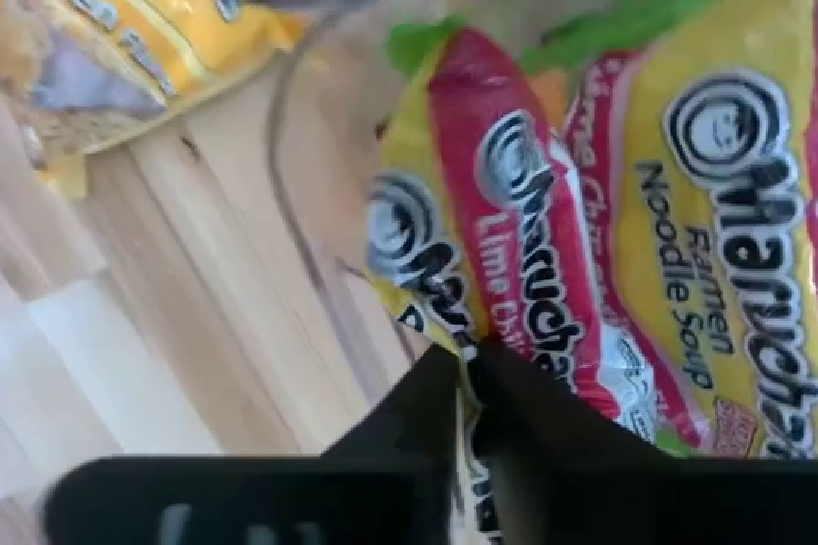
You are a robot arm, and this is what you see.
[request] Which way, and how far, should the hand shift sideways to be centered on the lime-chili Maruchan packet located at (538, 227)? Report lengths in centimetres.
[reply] 1.2 to the right
